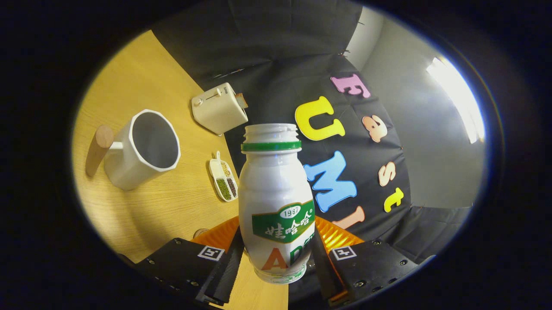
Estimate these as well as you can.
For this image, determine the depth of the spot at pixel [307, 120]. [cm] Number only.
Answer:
96.2
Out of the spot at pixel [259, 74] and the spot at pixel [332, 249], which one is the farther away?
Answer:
spot at pixel [259, 74]
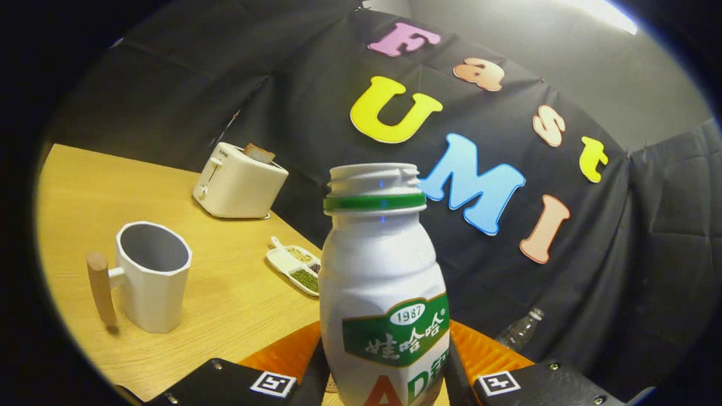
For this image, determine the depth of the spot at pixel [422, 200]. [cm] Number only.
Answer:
9.2
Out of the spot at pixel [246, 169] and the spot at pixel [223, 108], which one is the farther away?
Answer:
spot at pixel [223, 108]
